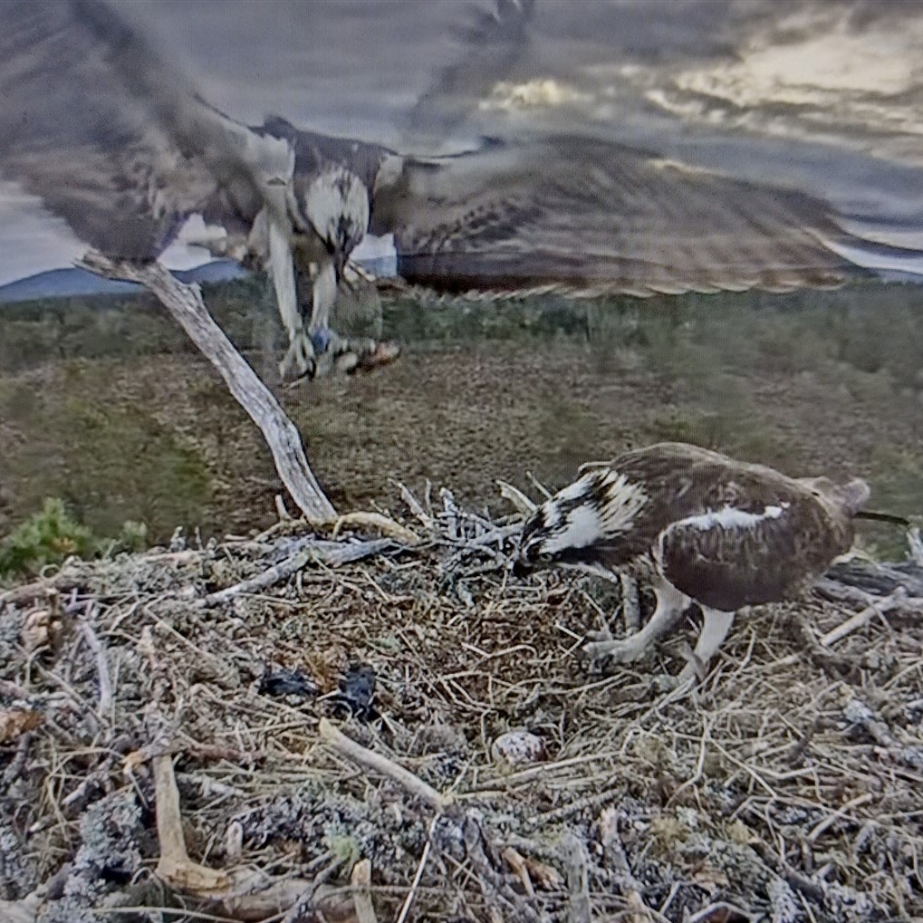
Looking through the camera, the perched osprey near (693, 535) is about 207 cm away.
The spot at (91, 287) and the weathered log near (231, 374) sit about 23 cm from each other.
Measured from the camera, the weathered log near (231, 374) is 211 cm away.
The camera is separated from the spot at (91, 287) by 208 cm.
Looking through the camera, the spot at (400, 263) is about 210 cm away.
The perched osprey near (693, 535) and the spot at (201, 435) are 70 cm apart.
